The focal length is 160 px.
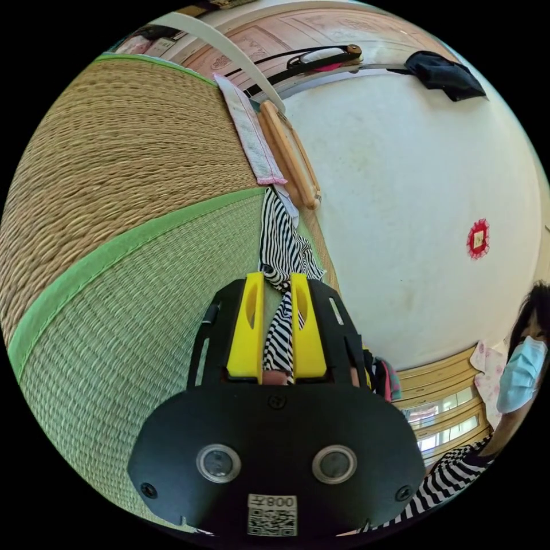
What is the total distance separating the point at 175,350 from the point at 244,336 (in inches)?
3.37

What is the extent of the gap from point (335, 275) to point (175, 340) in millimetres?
1167

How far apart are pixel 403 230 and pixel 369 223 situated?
25.4 centimetres

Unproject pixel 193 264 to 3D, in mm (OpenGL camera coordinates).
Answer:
(-86, 16, -151)

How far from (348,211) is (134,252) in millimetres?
1058

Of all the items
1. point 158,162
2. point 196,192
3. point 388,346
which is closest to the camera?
point 158,162

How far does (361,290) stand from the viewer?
3.956 ft

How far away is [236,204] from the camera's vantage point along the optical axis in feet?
0.794

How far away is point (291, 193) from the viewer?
52.8cm

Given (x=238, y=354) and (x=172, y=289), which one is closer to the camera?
(x=238, y=354)

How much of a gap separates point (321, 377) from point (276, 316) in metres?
0.220

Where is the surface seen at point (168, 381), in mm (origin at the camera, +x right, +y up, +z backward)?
(-89, -82, -96)

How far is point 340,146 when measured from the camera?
0.691 m

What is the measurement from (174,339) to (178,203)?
13.9 centimetres

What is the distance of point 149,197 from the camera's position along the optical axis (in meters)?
0.113

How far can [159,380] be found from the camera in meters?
0.089

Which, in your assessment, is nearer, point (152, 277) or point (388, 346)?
point (152, 277)

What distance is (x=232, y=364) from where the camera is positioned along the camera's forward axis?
0.064 meters

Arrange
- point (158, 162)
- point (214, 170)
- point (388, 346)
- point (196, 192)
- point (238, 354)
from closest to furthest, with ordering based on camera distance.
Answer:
point (238, 354) → point (158, 162) → point (196, 192) → point (214, 170) → point (388, 346)

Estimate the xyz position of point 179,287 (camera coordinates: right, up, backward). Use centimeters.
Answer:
(-9.0, -0.7, -13.0)

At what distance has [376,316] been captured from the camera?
1320 mm

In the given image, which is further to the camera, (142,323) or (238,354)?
(142,323)

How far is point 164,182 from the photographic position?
129 mm
